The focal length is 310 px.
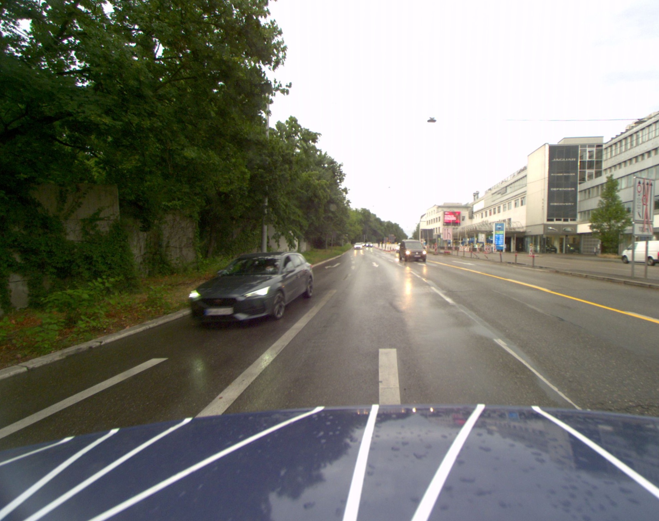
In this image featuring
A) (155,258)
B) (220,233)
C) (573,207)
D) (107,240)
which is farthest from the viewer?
(573,207)

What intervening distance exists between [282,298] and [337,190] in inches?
1238

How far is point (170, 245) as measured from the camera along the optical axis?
559 inches

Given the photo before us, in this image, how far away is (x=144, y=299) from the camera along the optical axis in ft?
27.9

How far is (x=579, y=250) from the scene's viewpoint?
4775 cm

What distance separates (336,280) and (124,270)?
25.6 feet

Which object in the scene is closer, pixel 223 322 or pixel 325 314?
pixel 223 322

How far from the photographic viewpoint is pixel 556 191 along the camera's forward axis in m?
47.7

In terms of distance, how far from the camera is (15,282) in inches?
335

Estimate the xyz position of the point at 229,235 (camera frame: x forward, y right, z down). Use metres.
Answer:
(19.34, -5.59, -1.52)

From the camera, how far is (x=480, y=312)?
6.80m

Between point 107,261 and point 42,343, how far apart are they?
158 inches

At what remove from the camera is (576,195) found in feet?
154

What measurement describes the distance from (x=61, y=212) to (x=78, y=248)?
98 cm

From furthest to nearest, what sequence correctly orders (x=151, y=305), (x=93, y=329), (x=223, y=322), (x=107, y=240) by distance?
(x=107, y=240) > (x=151, y=305) > (x=93, y=329) > (x=223, y=322)

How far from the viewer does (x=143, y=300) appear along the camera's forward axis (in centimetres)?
971

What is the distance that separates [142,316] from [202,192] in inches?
138

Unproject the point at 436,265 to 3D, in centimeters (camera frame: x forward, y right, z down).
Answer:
(2049, 746, 34)

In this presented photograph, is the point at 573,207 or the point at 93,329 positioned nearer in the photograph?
the point at 93,329

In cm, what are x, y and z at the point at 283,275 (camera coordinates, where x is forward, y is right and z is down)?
(832, -109, 38)

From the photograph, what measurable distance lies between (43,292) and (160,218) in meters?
5.49

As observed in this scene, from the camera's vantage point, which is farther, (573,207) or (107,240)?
(573,207)

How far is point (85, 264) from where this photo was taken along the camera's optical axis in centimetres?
914
